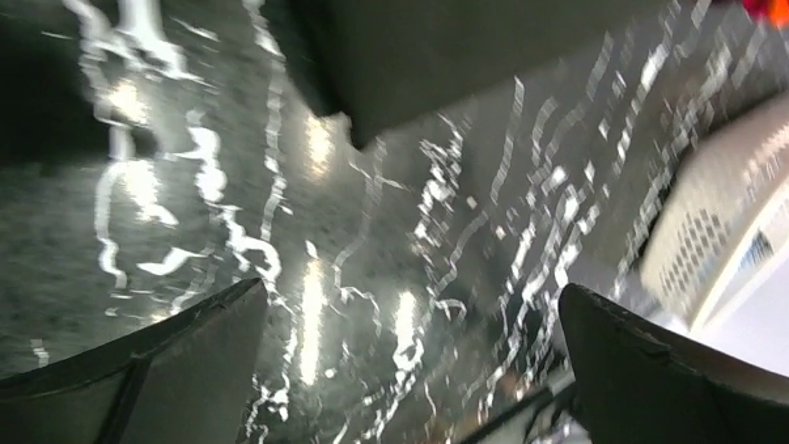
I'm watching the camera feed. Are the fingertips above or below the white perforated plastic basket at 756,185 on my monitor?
Below.

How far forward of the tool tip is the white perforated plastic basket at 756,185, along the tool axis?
22.9 cm.

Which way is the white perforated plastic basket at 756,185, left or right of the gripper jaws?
Right.

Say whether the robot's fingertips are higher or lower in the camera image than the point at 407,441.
Higher.

